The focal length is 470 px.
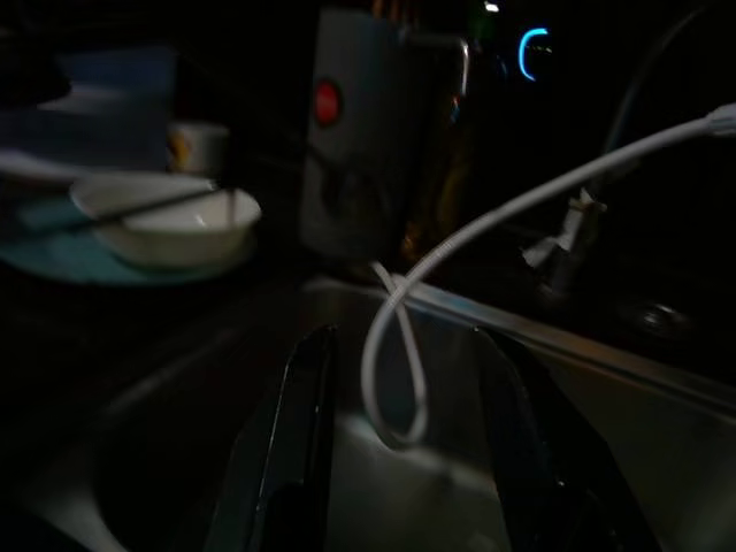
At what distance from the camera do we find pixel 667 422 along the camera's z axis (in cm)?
44.1

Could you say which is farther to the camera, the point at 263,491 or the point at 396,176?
the point at 396,176

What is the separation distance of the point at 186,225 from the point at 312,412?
16.11 inches

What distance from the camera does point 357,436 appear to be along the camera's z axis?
555 millimetres

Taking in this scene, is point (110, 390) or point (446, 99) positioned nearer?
point (110, 390)

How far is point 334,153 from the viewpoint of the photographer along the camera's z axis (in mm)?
471

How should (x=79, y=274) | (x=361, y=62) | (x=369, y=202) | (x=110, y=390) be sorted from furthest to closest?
(x=369, y=202), (x=361, y=62), (x=79, y=274), (x=110, y=390)

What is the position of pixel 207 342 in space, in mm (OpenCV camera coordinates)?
(-133, 58, 384)

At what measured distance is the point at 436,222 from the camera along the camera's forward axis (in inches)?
20.85

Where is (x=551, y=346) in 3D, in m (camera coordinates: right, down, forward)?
(0.187, 0.077, 0.477)

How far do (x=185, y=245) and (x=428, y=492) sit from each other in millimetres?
370

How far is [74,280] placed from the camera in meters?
0.365

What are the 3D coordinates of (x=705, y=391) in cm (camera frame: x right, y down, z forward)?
(31.7, 11.3, 43.8)

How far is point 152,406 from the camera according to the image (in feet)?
1.094

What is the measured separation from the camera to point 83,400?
11.42 inches

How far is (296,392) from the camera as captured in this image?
0.081m

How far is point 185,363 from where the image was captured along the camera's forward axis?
1.189 ft

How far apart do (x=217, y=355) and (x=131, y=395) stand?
86 millimetres

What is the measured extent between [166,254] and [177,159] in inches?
12.33

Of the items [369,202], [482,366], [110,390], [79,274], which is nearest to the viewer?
[482,366]

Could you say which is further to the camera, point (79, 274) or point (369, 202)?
point (369, 202)

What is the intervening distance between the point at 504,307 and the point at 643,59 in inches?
10.32

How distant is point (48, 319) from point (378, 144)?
31.6 cm
